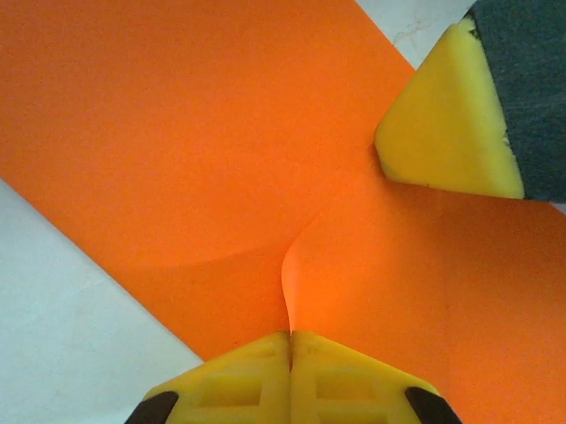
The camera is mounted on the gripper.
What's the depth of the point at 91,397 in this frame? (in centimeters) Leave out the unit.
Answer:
8.7
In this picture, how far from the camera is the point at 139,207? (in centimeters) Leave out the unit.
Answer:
9.1
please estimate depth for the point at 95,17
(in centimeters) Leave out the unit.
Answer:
9.2
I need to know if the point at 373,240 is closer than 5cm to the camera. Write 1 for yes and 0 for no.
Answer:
0
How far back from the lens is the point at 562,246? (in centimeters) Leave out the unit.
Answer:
11.2
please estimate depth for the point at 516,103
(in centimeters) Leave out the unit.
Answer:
6.2
